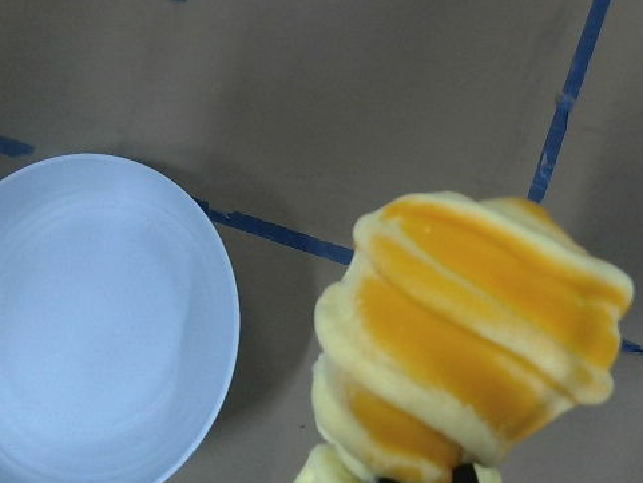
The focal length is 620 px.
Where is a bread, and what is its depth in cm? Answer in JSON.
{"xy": [472, 333], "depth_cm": 15.8}
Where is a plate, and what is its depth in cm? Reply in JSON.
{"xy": [79, 333], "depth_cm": 37.6}
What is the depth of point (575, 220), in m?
0.379
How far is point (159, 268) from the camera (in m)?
0.373
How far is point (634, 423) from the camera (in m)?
0.385
